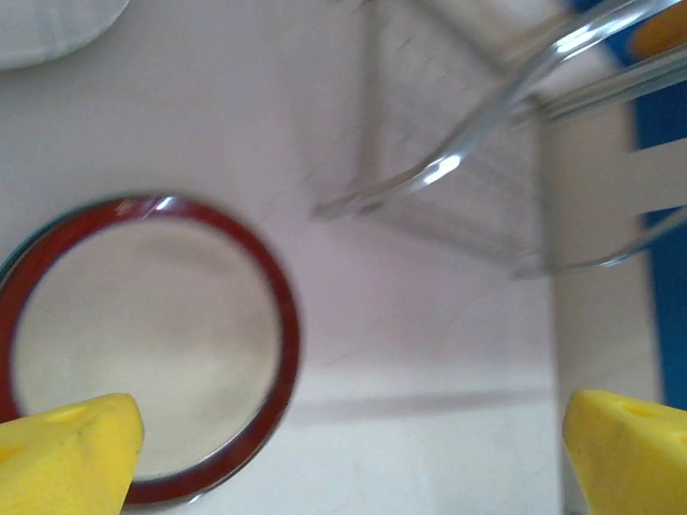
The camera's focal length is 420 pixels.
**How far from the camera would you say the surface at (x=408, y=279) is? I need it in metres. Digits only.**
0.485

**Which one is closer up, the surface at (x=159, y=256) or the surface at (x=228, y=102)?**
surface at (x=159, y=256)

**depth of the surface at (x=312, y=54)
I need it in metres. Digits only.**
0.437

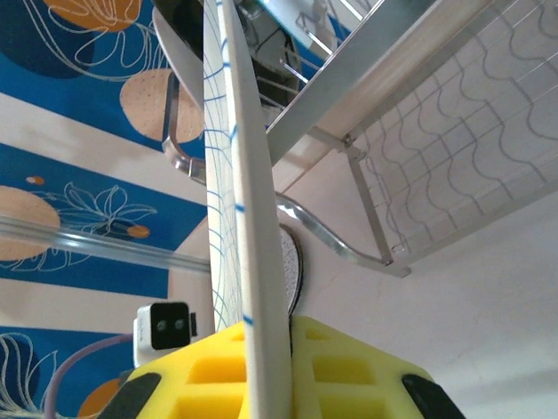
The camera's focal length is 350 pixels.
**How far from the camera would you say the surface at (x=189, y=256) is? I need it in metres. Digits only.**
1.110

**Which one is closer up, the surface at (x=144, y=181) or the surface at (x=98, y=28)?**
surface at (x=98, y=28)

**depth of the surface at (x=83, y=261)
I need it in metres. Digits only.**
0.928

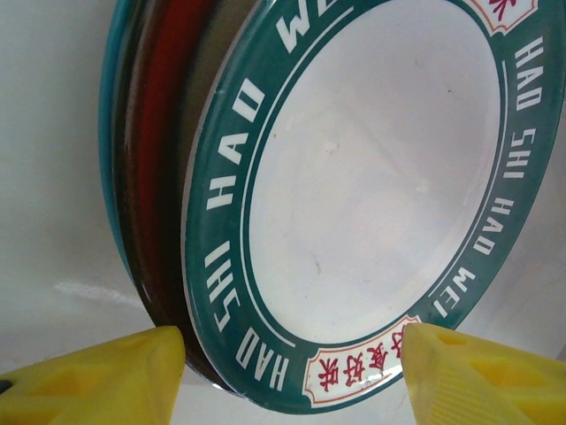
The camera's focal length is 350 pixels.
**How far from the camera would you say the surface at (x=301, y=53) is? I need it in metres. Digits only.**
0.083

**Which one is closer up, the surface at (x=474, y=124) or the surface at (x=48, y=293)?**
surface at (x=48, y=293)

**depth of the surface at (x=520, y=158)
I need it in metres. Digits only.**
0.162

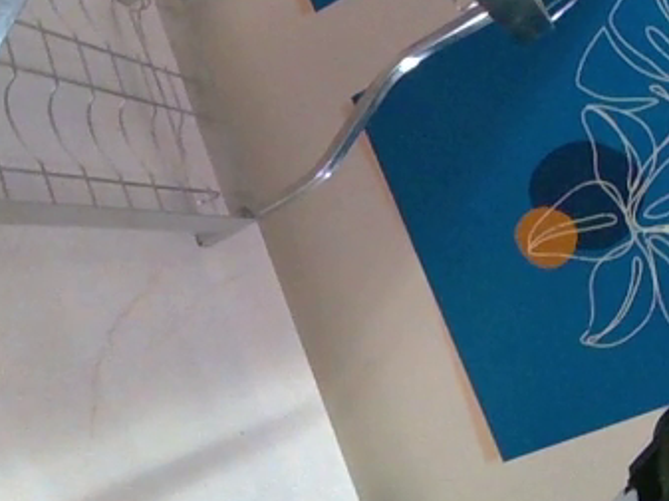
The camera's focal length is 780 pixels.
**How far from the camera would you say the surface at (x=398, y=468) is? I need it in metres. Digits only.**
0.857

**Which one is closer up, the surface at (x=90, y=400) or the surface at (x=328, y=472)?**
surface at (x=90, y=400)

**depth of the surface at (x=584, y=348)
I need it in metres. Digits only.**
0.775

